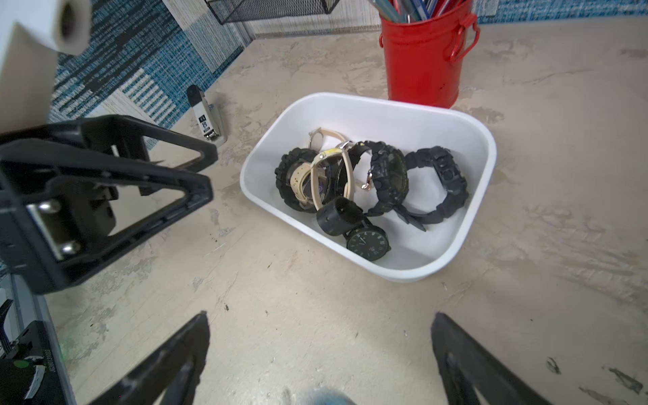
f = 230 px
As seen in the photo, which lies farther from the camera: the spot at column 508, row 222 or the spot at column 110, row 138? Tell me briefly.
The spot at column 508, row 222 is further.
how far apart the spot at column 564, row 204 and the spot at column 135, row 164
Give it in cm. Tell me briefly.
They're about 33.8 cm apart.
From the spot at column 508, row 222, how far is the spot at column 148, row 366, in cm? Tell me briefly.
Around 27.9 cm, point to point.
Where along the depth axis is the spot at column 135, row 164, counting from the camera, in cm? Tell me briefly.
The spot at column 135, row 164 sits about 12.0 cm away.
